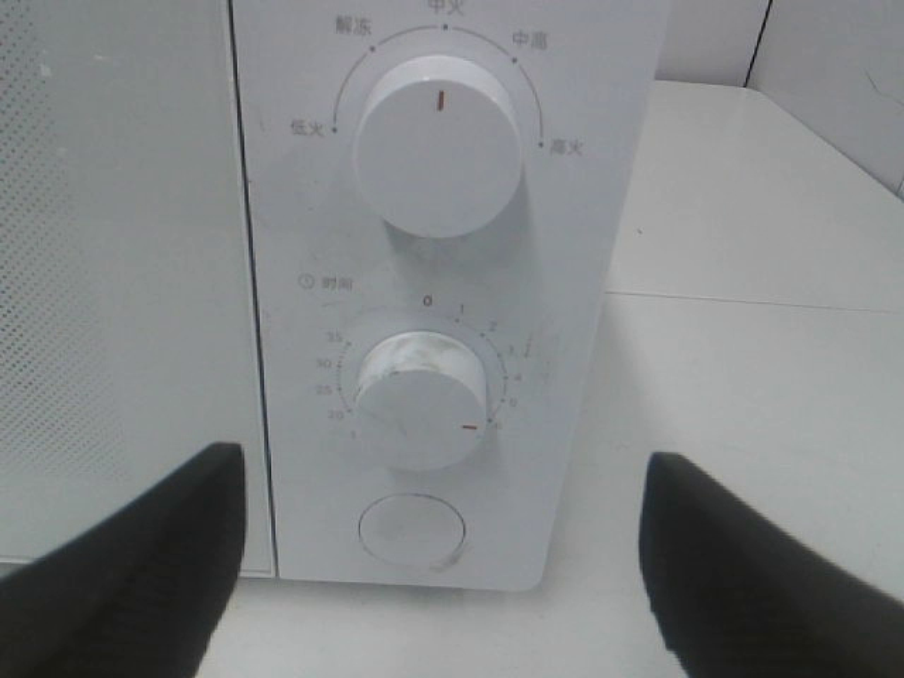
[request] How much jaw opening does the power knob seen at (435, 146) require? Roughly is fine. Don't use digits.
[reply] four centimetres
[request] Which is the closer of the two, the timer knob seen at (420, 400) or the power knob seen at (435, 146)?
[reply] the power knob
[request] Estimate the real-world distance between the power knob seen at (435, 146) and the timer knob seen at (420, 400). Roughly is fine. Don't use digits.
[reply] seven centimetres
